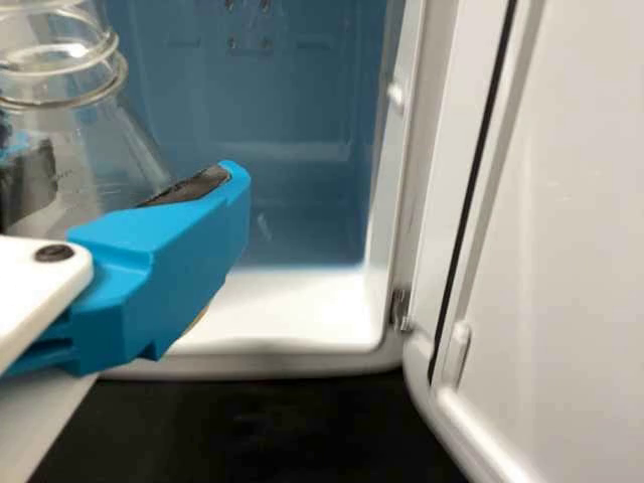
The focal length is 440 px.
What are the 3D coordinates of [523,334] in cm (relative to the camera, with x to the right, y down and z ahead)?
(9.1, 4.1, 19.5)

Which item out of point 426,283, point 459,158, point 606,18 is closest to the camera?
point 606,18

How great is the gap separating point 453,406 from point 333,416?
3.05 inches

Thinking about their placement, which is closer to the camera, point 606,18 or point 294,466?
point 606,18

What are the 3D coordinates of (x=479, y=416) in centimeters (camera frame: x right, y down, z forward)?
(8.5, 9.2, 23.3)

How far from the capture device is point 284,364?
0.997 feet

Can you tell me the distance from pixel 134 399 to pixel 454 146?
25.6cm

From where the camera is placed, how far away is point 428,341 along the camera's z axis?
0.255 meters

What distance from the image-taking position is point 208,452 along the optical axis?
0.863 ft

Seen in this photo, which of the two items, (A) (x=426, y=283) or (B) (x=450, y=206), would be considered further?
(A) (x=426, y=283)

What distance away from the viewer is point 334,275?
1.184ft

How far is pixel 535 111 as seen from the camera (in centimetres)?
16.8

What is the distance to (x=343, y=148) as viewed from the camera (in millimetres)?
438

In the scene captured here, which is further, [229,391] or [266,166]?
[266,166]

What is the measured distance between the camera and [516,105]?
175 millimetres

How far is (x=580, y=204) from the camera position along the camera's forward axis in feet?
0.520

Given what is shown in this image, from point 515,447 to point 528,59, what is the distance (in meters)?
0.174

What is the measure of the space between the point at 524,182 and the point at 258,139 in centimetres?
30.0

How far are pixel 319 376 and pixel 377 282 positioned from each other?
79mm

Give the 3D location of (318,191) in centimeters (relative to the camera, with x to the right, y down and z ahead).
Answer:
(0.1, -5.3, 46.0)

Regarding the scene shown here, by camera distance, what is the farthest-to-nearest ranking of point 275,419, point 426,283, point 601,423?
point 275,419 → point 426,283 → point 601,423

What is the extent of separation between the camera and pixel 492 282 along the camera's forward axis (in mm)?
206

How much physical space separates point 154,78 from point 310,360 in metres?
0.282
